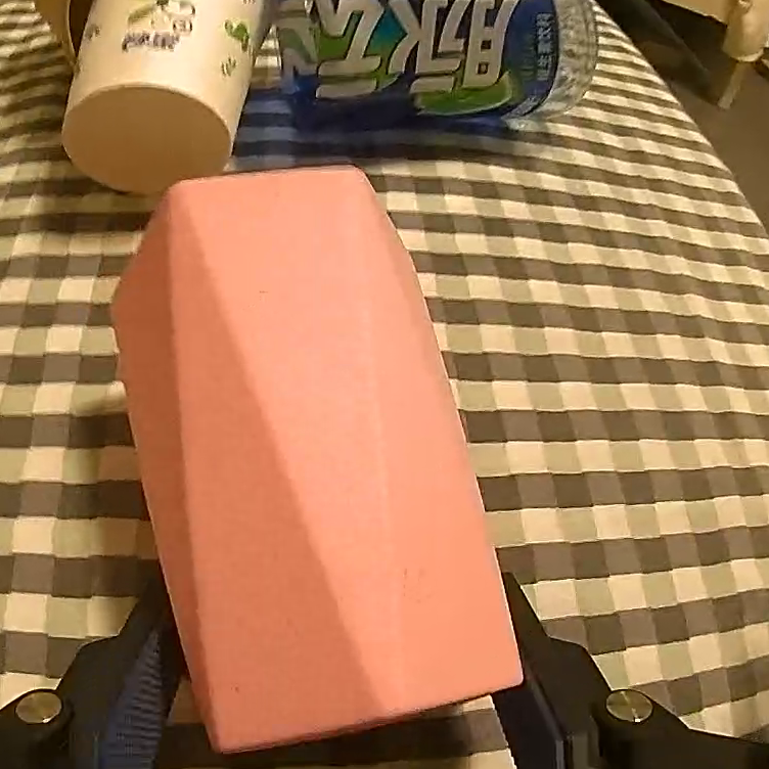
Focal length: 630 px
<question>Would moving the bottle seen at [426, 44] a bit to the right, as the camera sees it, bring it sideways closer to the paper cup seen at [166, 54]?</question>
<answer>no</answer>
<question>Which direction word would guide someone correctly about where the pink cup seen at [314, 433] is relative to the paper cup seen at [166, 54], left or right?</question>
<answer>right</answer>
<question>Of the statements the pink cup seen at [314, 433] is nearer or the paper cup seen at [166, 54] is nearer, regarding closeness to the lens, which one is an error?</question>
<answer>the paper cup is nearer</answer>
